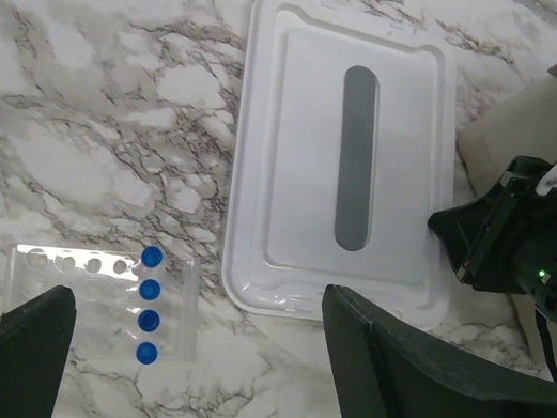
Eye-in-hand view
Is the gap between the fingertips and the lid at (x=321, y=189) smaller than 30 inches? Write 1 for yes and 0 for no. 1
